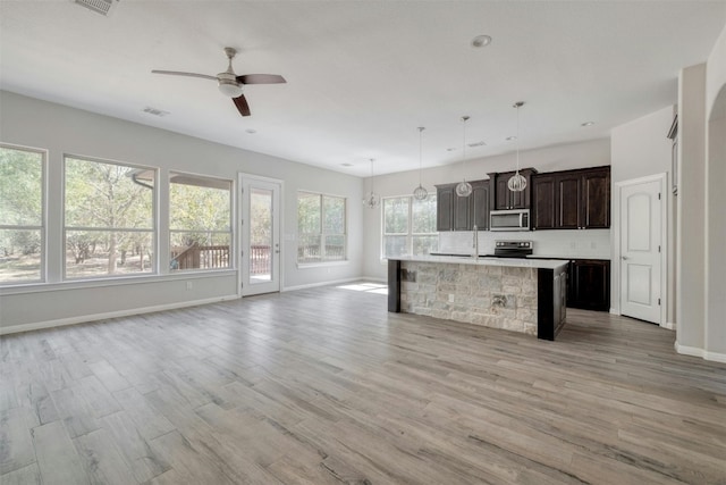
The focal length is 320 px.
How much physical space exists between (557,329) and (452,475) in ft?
10.5

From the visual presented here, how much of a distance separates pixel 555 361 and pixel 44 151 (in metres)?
6.81

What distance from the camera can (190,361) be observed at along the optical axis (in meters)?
3.14

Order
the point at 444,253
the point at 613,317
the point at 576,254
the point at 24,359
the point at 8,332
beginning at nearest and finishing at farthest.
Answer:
the point at 24,359 < the point at 8,332 < the point at 613,317 < the point at 576,254 < the point at 444,253

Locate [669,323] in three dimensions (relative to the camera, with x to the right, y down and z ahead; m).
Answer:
(4.16, 1.09, 4.28)

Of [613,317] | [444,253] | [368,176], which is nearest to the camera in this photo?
[613,317]

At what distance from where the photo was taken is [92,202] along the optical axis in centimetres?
479

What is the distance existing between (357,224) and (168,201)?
500cm

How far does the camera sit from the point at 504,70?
3385mm

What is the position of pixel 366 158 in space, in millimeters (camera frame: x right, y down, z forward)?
(91, -1916, 7203)

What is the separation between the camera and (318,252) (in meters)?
8.24

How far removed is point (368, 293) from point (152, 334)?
13.4ft

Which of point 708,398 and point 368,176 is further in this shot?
point 368,176

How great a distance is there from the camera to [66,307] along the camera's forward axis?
14.6 ft

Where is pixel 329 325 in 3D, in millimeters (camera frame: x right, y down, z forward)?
(-471, 1167, 4445)

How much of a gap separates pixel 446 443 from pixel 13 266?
18.4ft

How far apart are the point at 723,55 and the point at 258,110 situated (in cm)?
492

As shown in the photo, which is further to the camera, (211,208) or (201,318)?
(211,208)

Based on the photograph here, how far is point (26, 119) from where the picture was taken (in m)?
4.12

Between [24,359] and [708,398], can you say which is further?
[24,359]

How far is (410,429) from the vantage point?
204cm

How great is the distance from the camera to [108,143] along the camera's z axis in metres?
4.80

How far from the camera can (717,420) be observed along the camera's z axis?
214cm
